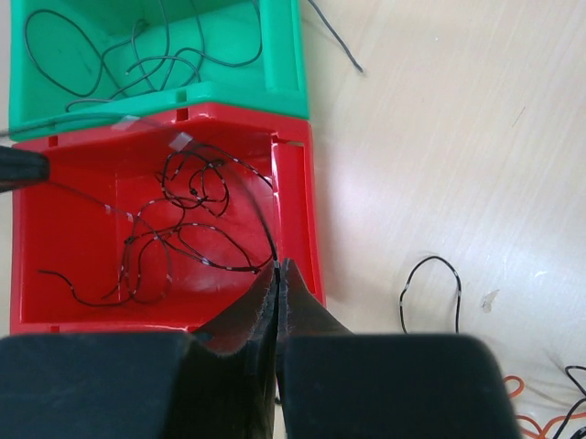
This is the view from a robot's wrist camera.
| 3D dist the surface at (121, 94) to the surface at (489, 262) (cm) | 29.9 |
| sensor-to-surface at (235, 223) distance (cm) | 25.9 |
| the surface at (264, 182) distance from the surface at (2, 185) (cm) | 14.9 |
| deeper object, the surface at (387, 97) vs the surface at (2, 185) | surface at (387, 97) |
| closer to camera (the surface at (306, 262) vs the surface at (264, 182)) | surface at (306, 262) |
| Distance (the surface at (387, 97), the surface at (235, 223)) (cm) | 13.5 |
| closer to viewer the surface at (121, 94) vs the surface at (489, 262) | surface at (489, 262) |
